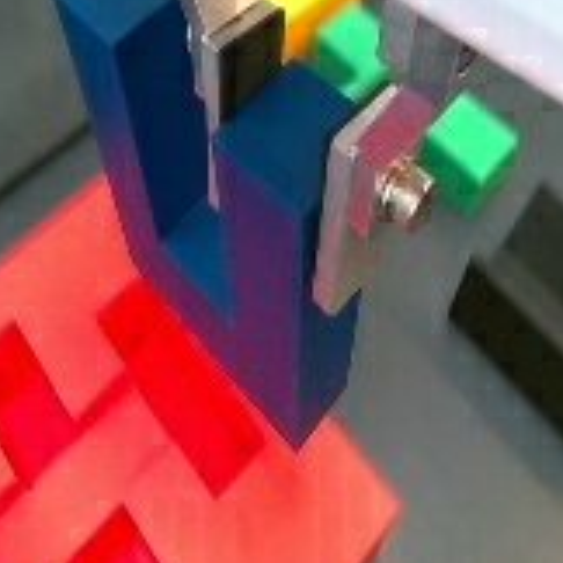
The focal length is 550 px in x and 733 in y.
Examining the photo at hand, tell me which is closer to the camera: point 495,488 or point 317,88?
point 317,88

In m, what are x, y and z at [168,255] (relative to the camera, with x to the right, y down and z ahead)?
(-0.044, -0.007, 0.209)

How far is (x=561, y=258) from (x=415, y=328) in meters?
0.101

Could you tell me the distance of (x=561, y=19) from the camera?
0.069 m

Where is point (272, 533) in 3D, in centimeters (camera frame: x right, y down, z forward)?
(-0.4, 8.9, 25.0)

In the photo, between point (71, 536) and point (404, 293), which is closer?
point (71, 536)

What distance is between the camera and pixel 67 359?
11.25 inches

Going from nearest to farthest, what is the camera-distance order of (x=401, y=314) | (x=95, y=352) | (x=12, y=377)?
(x=95, y=352), (x=12, y=377), (x=401, y=314)

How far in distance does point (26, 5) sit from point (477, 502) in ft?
1.304

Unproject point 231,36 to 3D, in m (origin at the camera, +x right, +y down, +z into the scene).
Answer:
(-0.012, -0.044, 0.134)

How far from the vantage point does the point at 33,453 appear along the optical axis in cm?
29.7

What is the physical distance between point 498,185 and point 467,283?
0.350 ft

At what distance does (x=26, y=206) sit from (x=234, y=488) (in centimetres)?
24.7

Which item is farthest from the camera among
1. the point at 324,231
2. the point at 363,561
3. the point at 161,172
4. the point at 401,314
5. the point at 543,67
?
the point at 401,314

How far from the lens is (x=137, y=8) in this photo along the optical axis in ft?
0.542

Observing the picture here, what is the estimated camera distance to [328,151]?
0.122 m

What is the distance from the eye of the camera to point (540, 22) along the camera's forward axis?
7.0 cm

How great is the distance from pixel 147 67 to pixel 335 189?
81mm

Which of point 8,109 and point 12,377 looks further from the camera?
point 8,109

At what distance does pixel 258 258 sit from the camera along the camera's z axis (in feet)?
0.496

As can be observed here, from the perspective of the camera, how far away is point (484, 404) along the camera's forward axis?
13.41 inches

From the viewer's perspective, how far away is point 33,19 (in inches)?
15.77

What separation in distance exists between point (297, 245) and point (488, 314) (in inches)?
9.38
